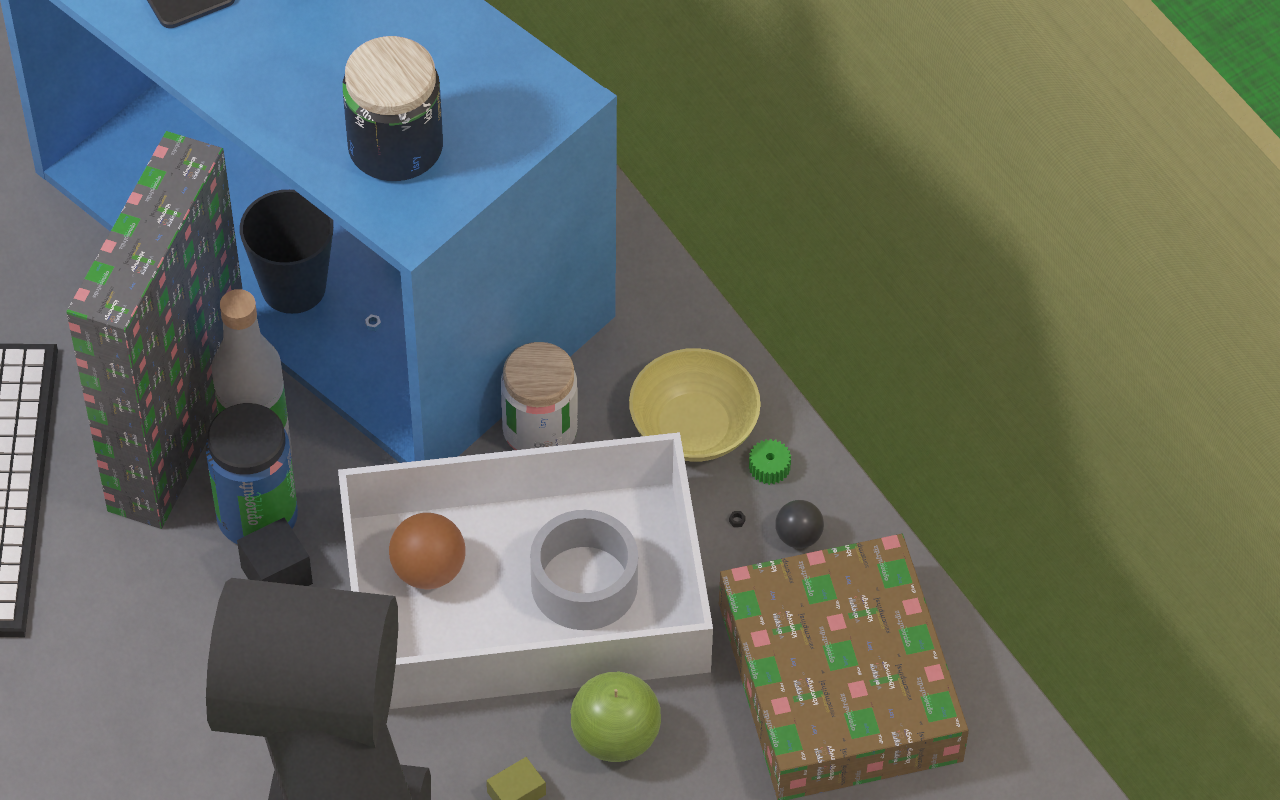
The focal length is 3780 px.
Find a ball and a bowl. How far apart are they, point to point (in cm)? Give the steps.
Ball: pixel (427, 550), depth: about 324.9 cm
Bowl: pixel (696, 401), depth: about 341.0 cm
Gap across the image: about 26.7 cm
Depth gap = 341.0 - 324.9 = 16.1 cm
Total distance = sqrt(gap across the image^2 + depth gap^2) = sqrt(26.7^2 + 16.1^2) = 31.2 cm
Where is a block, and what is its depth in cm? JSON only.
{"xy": [517, 783], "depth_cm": 317.2}
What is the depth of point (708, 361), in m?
3.41
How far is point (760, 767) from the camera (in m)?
3.21
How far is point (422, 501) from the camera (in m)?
3.33
